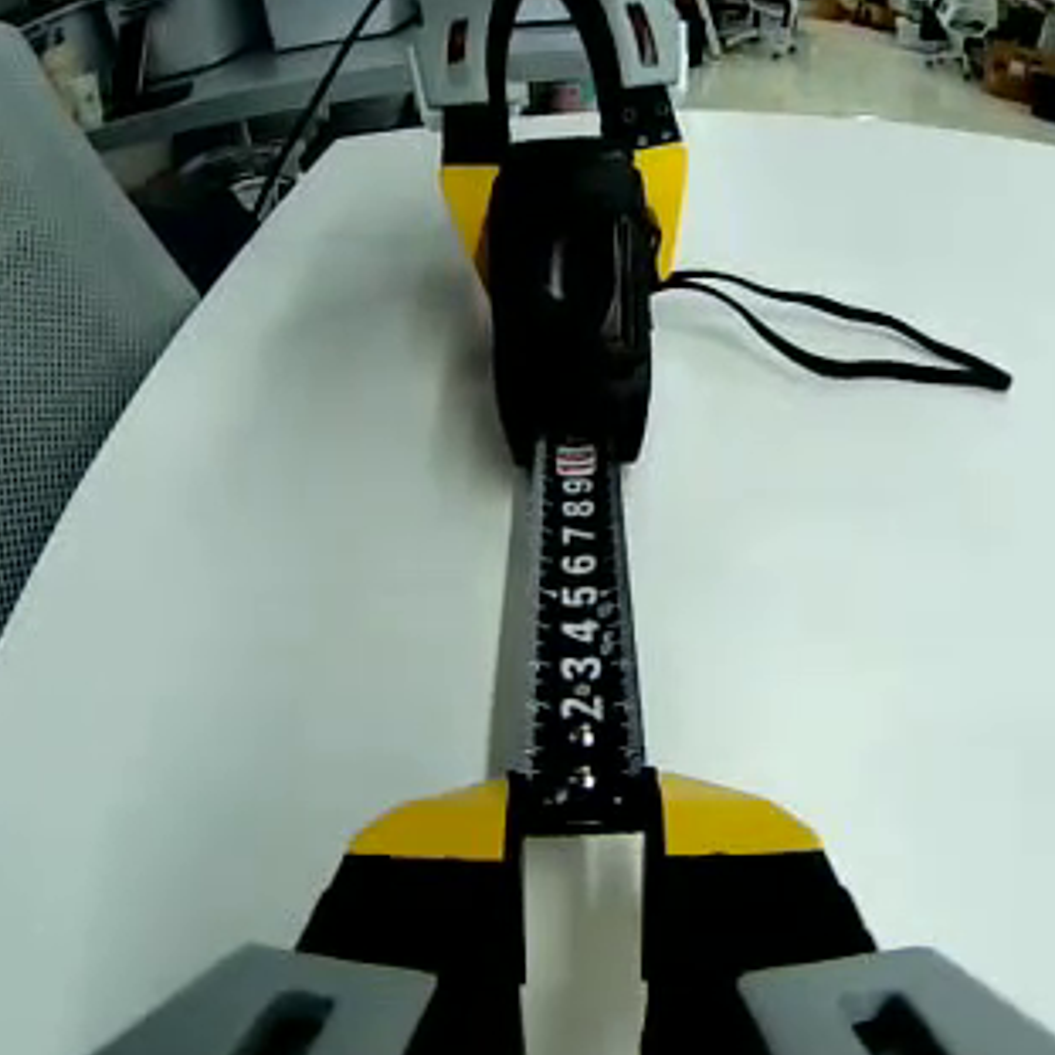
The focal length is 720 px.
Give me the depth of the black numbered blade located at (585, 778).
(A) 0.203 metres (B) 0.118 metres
B
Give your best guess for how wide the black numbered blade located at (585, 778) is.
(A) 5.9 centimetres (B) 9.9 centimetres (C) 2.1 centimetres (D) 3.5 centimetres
C
